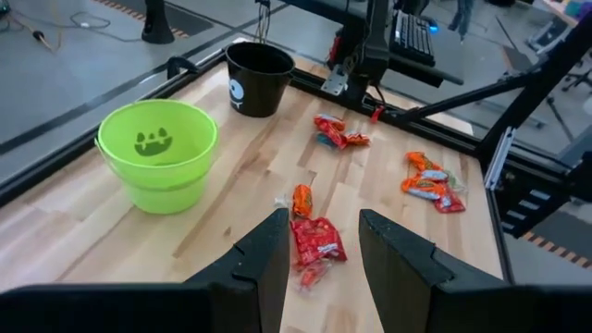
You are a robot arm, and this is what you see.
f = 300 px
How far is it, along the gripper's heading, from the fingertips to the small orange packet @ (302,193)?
0.371 meters
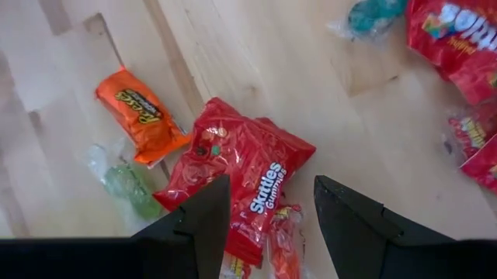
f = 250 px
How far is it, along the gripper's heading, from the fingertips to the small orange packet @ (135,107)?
0.067 meters
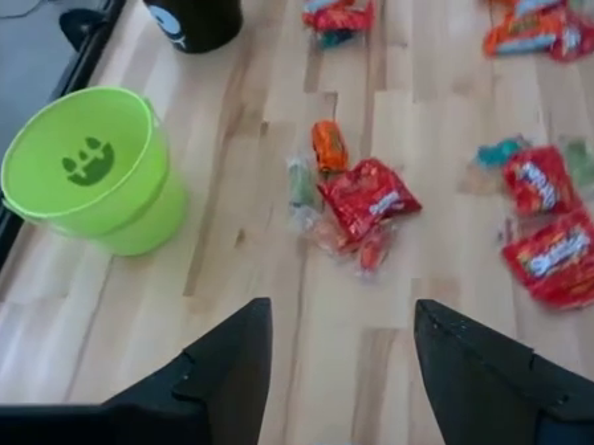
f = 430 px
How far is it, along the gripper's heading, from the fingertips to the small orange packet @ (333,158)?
0.356 meters
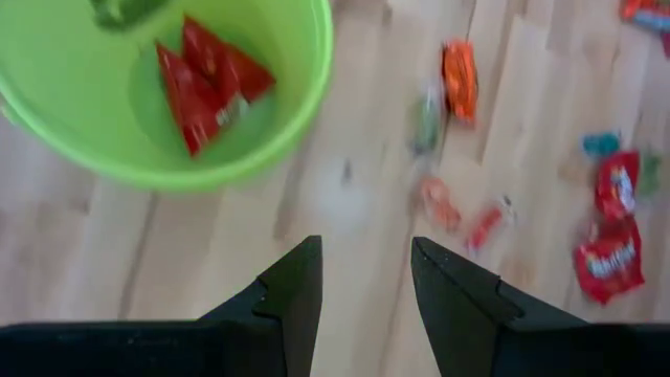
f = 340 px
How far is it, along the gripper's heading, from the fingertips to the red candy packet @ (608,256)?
0.205 meters
